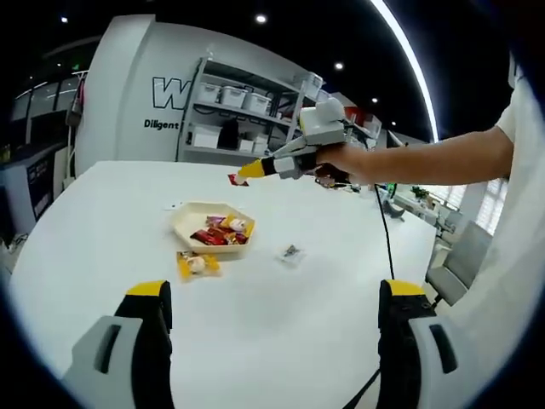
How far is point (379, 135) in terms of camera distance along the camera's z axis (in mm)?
4883

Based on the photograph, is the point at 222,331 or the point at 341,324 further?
the point at 341,324

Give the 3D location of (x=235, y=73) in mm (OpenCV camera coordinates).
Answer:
(-560, -1796, 1959)

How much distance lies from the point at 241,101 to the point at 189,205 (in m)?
2.024

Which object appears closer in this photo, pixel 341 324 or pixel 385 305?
pixel 385 305

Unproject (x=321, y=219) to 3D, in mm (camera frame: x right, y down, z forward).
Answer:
(178, 59, 693)

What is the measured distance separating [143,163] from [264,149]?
6.924 feet

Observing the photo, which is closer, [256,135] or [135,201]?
[135,201]

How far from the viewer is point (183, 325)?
18.8 cm

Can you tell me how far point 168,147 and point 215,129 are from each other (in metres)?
0.788

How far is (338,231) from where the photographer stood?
632 millimetres

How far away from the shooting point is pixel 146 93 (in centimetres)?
165.8

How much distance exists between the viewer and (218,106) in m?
1.850

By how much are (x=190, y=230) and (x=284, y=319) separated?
0.291 m

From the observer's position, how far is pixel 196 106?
2.075m

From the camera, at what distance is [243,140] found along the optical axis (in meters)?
2.530

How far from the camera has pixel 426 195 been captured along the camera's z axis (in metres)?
2.945

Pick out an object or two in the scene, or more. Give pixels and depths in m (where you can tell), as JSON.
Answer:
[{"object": "tray", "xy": [183, 222], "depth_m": 0.413}, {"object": "white worktop", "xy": [102, 230]}, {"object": "lettered white wall", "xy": [129, 94]}]
